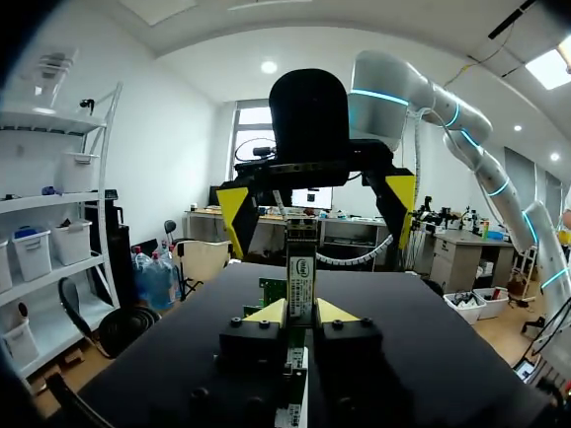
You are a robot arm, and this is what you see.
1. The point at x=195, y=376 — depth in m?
0.21 meters
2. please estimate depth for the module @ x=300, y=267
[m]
0.10 meters
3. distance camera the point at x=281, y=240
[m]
3.14 meters
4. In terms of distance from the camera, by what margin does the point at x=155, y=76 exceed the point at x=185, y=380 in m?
1.49 meters
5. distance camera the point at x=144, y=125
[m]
1.79 meters
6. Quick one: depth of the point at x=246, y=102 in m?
3.20 meters
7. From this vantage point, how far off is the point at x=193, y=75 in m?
2.15 meters
